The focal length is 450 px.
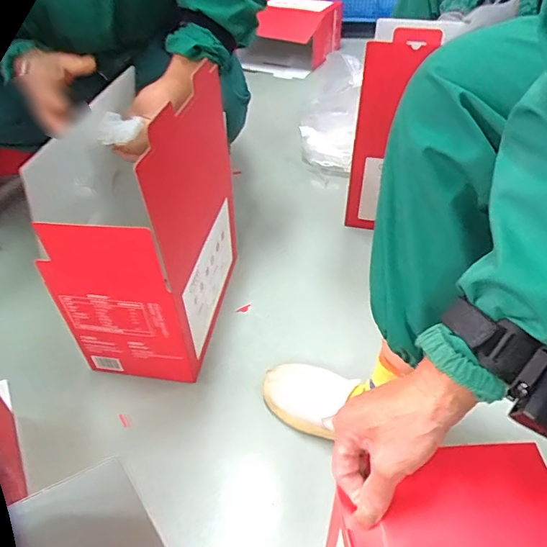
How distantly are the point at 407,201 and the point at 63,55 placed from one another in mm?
510

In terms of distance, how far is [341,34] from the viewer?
6.609ft

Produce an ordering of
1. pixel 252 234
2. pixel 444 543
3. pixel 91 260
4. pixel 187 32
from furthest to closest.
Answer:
pixel 252 234
pixel 187 32
pixel 91 260
pixel 444 543

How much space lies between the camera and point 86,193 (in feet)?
1.89

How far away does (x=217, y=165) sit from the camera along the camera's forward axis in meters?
0.72

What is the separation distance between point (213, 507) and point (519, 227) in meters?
0.49

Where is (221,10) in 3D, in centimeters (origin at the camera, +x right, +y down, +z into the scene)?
(-7.4, -37.2, 63.6)

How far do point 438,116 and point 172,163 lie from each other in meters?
0.33

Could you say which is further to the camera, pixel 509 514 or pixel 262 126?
pixel 262 126

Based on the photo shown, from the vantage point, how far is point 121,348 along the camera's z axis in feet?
2.16

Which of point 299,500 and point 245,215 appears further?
point 245,215

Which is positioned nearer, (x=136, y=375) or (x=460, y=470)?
(x=460, y=470)

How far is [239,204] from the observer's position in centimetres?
106.1

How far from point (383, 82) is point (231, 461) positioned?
66.1 cm

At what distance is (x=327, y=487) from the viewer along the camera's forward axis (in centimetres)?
56.3

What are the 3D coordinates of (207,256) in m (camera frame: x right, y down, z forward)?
(-0.101, -0.026, 0.688)

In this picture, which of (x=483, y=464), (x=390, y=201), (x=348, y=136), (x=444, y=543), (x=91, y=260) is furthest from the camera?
(x=348, y=136)

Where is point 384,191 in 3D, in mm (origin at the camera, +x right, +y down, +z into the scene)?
(106, -78, 428)

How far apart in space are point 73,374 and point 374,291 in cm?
48.6

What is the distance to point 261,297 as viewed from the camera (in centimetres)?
84.5

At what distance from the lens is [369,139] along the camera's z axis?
0.86 metres

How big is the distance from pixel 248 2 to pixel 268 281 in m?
0.48

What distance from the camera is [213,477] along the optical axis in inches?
23.43
